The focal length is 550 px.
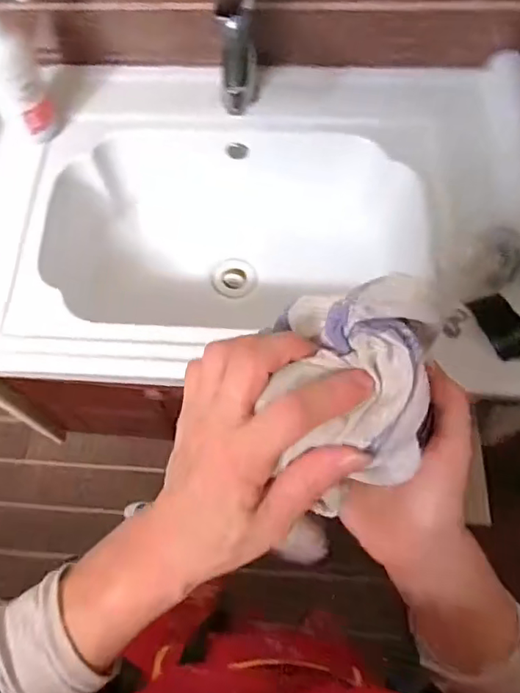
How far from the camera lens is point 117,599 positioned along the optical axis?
282 millimetres

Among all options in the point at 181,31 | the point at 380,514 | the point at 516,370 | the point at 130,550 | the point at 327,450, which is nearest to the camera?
the point at 327,450

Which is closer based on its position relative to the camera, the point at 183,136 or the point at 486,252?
the point at 486,252

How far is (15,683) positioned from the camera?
11.15 inches

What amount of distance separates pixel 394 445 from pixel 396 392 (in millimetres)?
26

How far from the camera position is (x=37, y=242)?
659mm

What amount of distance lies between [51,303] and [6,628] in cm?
40.6

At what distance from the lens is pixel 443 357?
0.644 m

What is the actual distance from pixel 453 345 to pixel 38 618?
1.641 ft

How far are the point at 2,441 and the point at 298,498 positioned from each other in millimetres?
1359

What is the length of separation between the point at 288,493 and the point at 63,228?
53.2 cm

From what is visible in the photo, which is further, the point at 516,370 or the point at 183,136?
the point at 183,136

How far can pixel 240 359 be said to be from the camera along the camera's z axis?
275 mm

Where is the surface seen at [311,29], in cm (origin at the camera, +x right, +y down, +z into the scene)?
(6.5, -40.8, 68.0)

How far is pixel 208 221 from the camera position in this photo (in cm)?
80.3

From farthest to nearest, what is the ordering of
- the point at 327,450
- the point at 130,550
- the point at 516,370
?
1. the point at 516,370
2. the point at 130,550
3. the point at 327,450

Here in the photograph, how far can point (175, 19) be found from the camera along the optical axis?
73.0 centimetres

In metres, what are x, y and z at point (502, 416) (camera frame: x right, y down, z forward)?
(0.311, 0.085, 0.757)

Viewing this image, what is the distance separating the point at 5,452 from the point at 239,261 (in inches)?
37.94

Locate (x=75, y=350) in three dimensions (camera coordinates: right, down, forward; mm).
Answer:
(-227, 3, 658)

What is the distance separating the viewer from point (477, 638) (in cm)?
31.0

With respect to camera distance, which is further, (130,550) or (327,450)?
(130,550)

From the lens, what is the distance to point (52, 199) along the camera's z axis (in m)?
0.679
